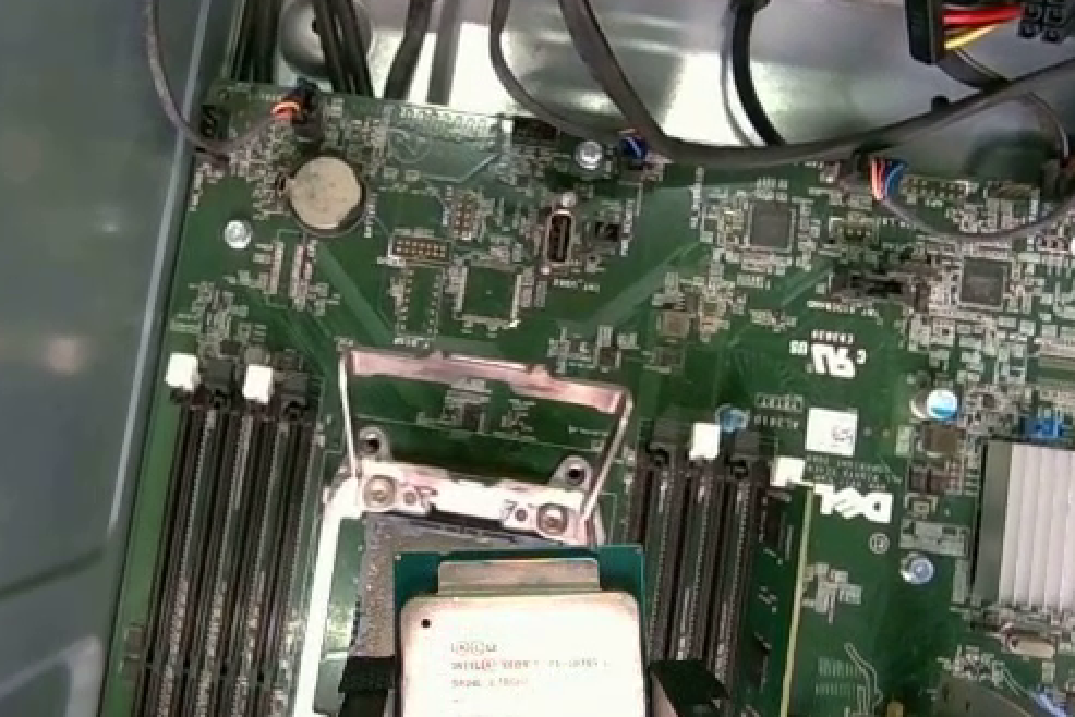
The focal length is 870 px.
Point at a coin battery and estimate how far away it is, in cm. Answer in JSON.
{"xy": [328, 192], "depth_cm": 23.7}
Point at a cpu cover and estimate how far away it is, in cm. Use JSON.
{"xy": [480, 362], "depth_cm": 23.3}
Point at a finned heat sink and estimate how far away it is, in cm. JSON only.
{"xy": [1069, 528], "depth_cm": 21.3}
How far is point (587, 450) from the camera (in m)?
0.23
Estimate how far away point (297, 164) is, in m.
0.24
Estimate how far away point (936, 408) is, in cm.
22.2
